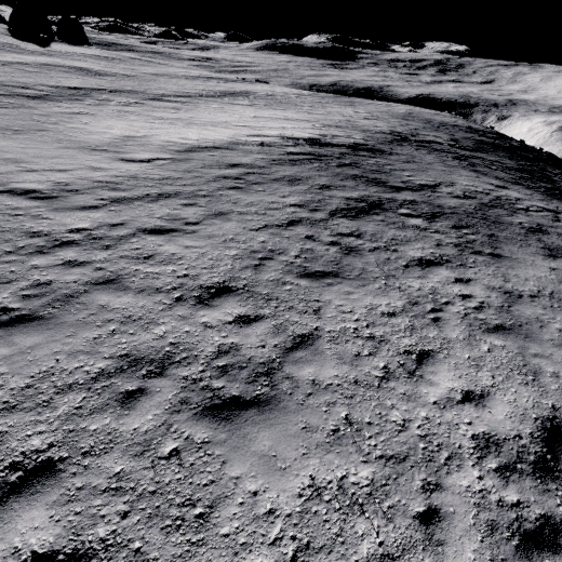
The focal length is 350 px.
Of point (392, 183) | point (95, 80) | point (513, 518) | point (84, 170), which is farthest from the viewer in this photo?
point (95, 80)

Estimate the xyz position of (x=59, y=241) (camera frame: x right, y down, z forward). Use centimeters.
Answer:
(-516, -91, 844)

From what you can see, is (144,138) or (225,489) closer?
(225,489)

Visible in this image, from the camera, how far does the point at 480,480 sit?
167 inches

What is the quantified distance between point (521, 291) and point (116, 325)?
942cm

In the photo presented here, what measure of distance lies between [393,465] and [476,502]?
3.32 ft

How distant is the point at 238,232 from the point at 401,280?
14.7ft

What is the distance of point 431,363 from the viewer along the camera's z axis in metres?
5.97

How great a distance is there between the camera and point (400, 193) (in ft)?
47.2

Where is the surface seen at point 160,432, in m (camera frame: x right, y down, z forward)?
(-1.55, 1.97, 4.52)

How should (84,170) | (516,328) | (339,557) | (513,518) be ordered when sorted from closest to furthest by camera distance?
(339,557) < (513,518) < (516,328) < (84,170)

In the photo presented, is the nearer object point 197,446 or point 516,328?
point 197,446

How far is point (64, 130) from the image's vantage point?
17.4 meters

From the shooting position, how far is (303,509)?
3.84 metres

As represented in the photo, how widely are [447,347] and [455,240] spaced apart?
5767mm

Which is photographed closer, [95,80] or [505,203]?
[505,203]

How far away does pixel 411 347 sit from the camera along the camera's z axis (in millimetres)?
6291

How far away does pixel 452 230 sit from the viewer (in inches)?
458

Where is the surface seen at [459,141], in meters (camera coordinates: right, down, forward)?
(15.05, -11.69, 28.55)

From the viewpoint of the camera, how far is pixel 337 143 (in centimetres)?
2088

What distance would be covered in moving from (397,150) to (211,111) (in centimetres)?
1364

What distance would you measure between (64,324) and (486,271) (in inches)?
392

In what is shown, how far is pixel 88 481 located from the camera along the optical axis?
3970 mm
